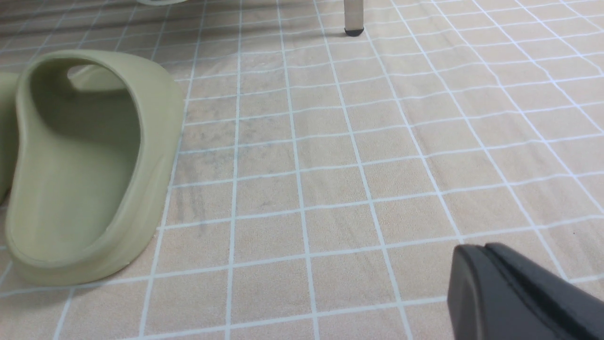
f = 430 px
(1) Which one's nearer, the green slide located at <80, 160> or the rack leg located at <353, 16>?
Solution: The green slide
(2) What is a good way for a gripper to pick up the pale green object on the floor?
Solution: Pinch its exposed rim
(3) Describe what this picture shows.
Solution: A pale green, hollow, slide-like object stands on a beige tiled floor, with a leg with a black foot at the top and part of a dark gripper at the lower right.
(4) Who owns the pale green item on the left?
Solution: Can't tell from the photo
